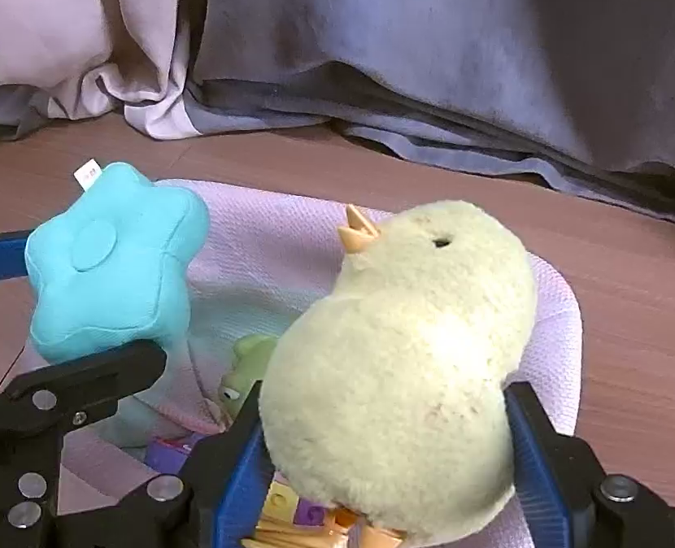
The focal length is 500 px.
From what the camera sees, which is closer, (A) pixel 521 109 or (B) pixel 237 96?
(A) pixel 521 109

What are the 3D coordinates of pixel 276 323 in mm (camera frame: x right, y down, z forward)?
(-34, 27, 274)

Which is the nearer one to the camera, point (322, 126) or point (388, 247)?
point (388, 247)

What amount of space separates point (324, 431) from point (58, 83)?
1.833 feet

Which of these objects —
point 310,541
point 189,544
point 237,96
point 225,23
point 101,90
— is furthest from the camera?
point 101,90

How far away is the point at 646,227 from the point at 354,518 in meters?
0.379

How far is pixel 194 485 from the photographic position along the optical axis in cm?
7.9

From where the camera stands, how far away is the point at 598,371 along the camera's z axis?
0.930 ft

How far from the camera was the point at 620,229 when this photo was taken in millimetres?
357

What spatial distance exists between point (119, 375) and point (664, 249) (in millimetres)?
388

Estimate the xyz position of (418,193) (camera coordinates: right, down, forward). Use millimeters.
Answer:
(65, -65, 400)

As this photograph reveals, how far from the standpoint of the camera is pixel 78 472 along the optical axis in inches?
6.71

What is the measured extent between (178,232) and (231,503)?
103 millimetres

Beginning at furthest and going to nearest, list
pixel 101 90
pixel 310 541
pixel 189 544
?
pixel 101 90 > pixel 310 541 > pixel 189 544

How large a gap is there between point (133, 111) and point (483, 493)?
517mm

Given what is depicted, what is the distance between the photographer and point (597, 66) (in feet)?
0.979

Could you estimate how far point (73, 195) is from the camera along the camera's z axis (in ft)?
1.437

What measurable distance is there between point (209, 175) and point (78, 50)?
193mm

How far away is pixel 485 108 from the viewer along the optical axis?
14.69 inches

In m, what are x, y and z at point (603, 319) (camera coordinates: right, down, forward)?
(0.181, 0.033, 0.307)

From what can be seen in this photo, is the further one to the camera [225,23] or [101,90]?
[101,90]

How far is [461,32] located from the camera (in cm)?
33.5

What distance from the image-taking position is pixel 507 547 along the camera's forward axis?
13.9 centimetres
